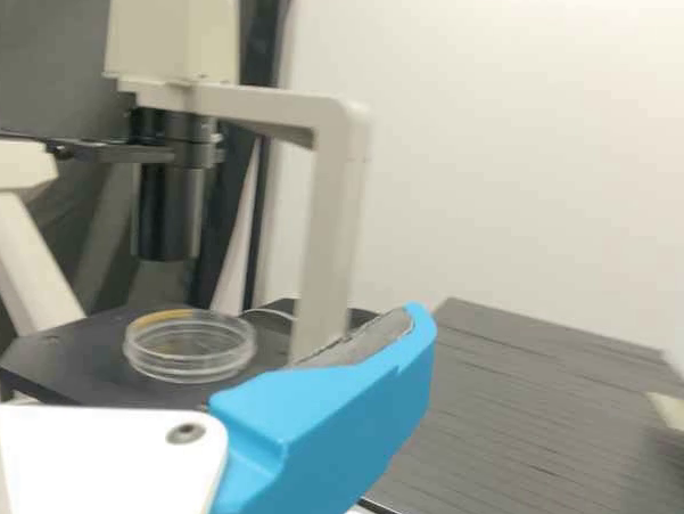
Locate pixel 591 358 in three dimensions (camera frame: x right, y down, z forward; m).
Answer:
(0.292, 0.119, 0.603)

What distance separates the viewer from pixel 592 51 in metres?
0.813

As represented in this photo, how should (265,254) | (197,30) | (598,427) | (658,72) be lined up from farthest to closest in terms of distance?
(265,254), (658,72), (598,427), (197,30)

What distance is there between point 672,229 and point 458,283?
35.2 centimetres

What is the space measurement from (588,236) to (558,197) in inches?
3.22

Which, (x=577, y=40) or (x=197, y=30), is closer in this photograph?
(x=197, y=30)

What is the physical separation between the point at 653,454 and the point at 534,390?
110mm

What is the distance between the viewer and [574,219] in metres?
0.864

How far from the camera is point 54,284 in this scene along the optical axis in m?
0.459

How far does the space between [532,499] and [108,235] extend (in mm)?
953

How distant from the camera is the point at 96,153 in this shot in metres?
0.282

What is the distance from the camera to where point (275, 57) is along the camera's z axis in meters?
1.036

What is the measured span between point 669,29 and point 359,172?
728 mm

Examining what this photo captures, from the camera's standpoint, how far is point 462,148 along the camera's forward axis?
3.015 feet

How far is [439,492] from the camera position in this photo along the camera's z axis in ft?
1.074

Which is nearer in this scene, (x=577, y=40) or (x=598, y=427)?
(x=598, y=427)

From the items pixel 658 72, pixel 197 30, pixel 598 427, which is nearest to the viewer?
pixel 197 30

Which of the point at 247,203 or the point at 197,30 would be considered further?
the point at 247,203

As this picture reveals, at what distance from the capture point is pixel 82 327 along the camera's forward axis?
43.2 centimetres

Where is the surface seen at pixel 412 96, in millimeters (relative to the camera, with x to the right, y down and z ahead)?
(130, -295, 941)

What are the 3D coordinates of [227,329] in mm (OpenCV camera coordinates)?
(-94, 60, 422)

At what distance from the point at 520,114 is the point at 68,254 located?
876mm

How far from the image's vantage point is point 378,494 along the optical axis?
0.317m
